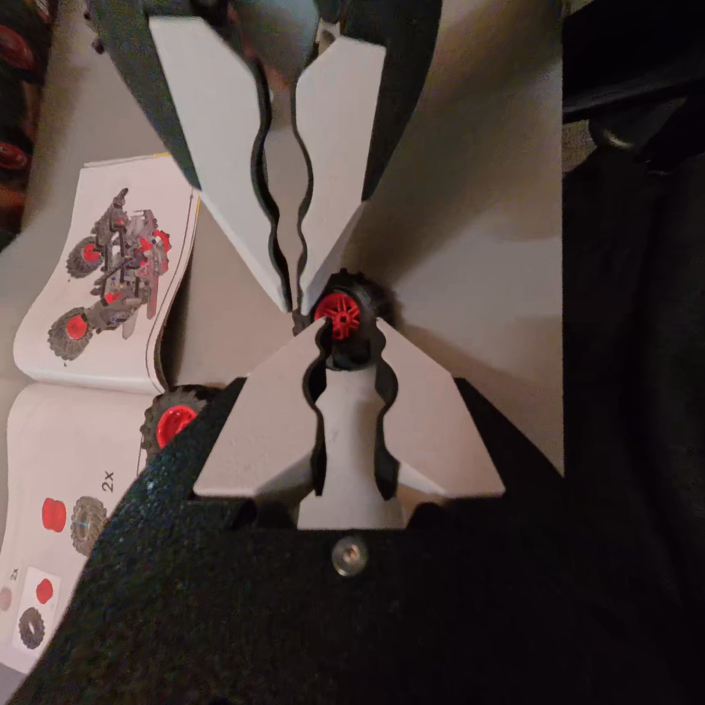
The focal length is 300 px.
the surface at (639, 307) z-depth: 6.6 in
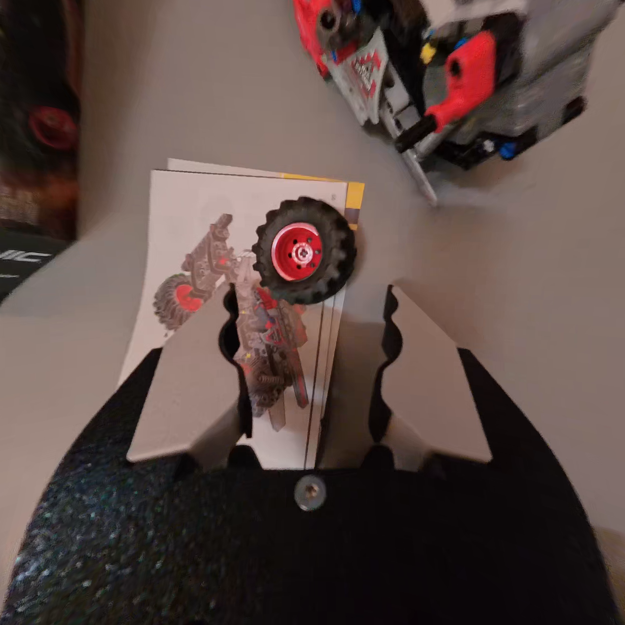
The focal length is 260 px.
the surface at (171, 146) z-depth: 6.6 in
